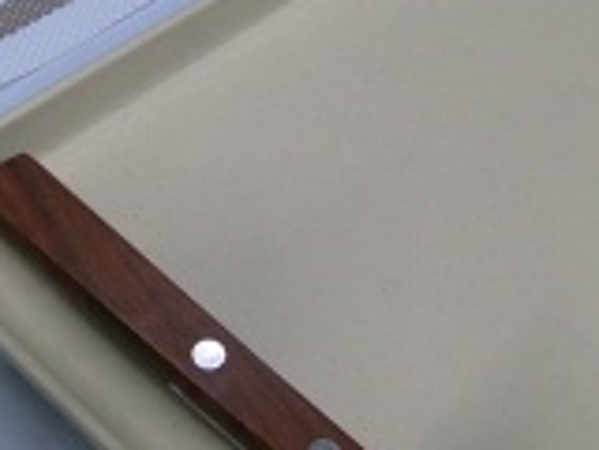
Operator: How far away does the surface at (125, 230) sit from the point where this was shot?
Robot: 17.4 centimetres
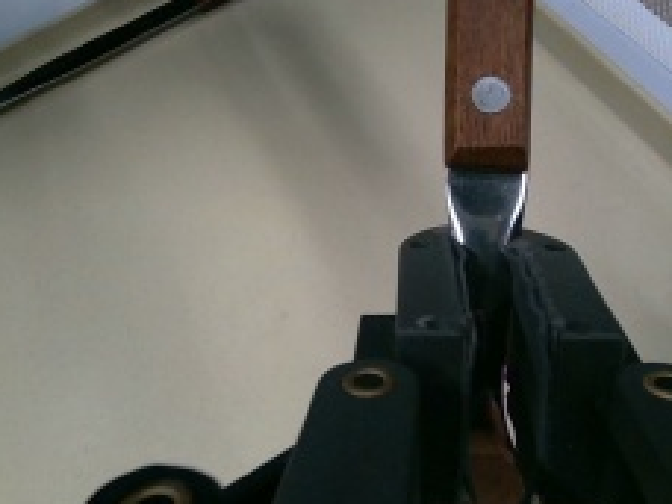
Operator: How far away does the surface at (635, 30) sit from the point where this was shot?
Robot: 21.9 centimetres
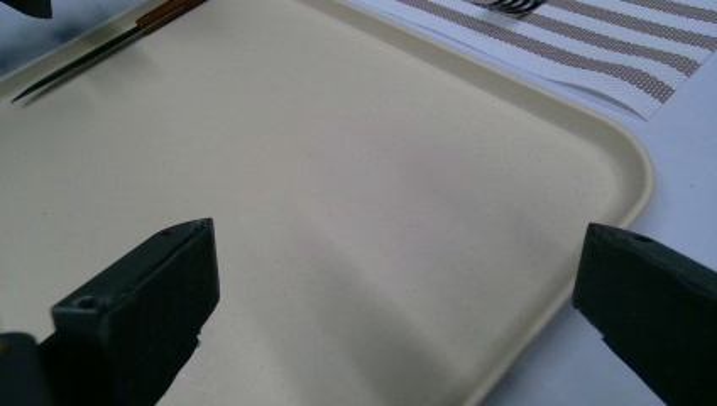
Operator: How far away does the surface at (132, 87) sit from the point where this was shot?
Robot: 26.3 centimetres
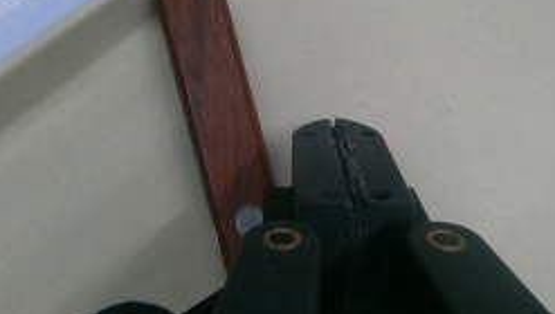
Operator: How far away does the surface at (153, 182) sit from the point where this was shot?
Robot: 11.2 centimetres
